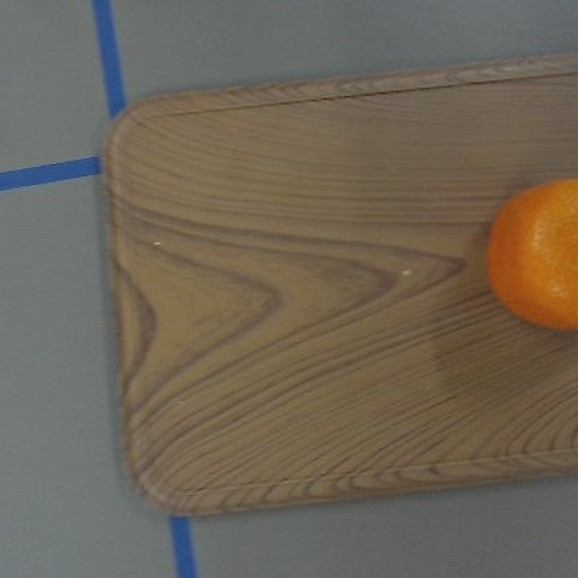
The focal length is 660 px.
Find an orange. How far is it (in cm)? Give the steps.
Location: (571, 242)
Opposite edges: (573, 180), (573, 328)
Apparent span = 328 - 180 = 148 px
Physical span ≈ 6.8 cm
Distance from the camera = focal length · physical span / apparent span = 660 · 6.8 / 148 = 30.3 cm
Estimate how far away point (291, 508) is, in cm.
33.5
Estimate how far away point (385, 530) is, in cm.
33.4
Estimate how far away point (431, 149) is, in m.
0.347
